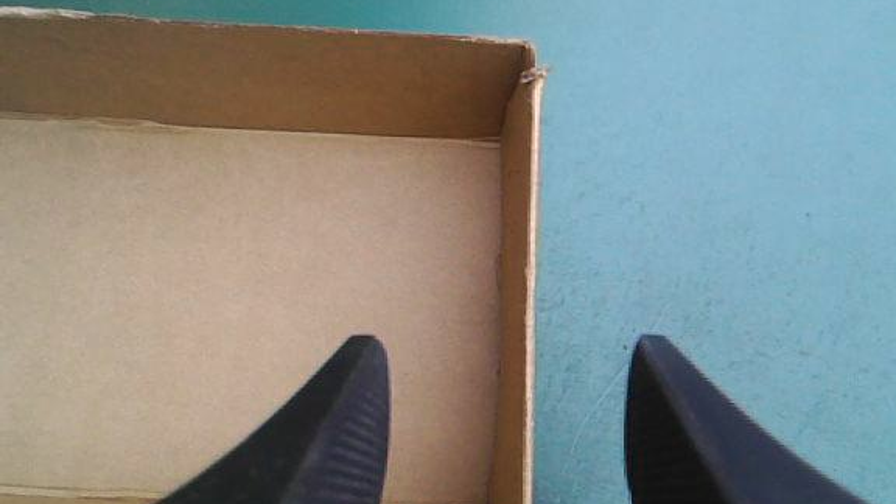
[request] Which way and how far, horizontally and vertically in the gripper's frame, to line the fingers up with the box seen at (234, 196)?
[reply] 0.132 m left, 0.066 m down.
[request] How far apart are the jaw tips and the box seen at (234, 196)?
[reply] 0.292 m.
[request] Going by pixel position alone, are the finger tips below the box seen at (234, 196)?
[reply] Yes.
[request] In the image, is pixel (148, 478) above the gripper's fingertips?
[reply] No.
